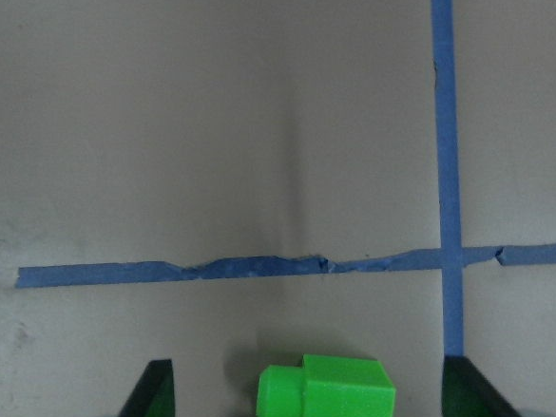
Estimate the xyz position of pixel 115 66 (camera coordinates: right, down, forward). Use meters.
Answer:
(-0.077, -0.067, 0.210)

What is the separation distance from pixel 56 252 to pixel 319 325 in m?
0.13

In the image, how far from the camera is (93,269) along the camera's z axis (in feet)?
0.70

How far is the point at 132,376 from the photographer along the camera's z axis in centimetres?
21.8

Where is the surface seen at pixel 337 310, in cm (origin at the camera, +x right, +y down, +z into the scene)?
(2.9, 5.0, 21.8)

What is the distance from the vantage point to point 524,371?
221mm

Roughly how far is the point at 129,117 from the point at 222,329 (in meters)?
0.11

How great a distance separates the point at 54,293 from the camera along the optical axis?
216mm

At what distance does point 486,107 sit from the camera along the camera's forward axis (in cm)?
21.4

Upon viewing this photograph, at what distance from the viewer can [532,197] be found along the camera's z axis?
0.710 ft

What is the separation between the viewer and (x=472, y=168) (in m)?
0.21

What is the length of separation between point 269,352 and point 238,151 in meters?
0.10

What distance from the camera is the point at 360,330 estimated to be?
21.9cm

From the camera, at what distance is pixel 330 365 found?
0.20 metres

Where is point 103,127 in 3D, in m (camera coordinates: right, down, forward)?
(-0.084, -0.039, 0.211)

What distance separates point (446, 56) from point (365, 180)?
0.232 ft

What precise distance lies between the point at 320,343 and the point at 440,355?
60 millimetres

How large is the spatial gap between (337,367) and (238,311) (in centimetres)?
5.4
